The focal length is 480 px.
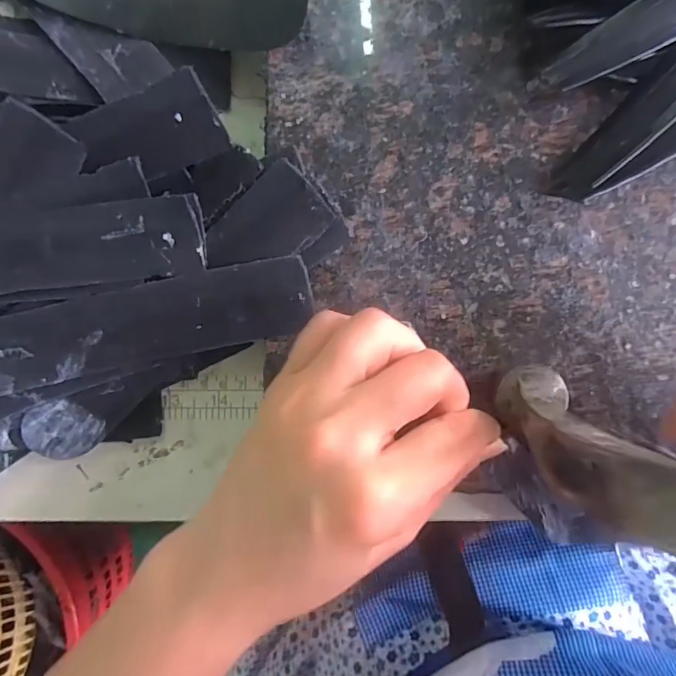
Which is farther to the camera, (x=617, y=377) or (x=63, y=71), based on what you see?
(x=63, y=71)

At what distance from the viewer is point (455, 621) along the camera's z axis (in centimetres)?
30.8

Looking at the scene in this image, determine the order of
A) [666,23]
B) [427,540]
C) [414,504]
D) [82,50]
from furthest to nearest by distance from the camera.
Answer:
[427,540]
[82,50]
[666,23]
[414,504]

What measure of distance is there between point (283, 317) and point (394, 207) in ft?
0.237

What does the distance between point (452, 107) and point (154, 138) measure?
13.4 centimetres

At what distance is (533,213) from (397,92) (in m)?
0.084

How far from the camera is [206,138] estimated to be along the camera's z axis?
20.6 cm

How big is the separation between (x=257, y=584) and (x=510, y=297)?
157 millimetres

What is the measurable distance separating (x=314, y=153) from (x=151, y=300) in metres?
0.101

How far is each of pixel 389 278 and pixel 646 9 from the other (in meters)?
0.149

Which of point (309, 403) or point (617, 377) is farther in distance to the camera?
point (617, 377)

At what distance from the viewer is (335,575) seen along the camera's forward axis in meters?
0.171

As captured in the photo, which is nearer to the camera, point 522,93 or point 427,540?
point 522,93

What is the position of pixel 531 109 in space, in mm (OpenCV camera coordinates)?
(90, -105, 215)

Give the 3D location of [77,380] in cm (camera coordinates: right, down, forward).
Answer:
(-12.4, 2.0, 23.5)

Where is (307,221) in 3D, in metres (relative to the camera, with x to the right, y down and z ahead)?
(-0.013, -0.052, 0.212)

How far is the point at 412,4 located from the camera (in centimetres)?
21.6

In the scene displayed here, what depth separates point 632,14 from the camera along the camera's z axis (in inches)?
7.36

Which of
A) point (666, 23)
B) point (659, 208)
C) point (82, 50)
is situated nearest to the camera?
point (666, 23)

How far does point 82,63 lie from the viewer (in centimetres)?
23.8

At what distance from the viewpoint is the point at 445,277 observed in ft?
0.726

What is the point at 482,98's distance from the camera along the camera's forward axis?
0.711 feet

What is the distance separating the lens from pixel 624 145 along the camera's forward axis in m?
0.199
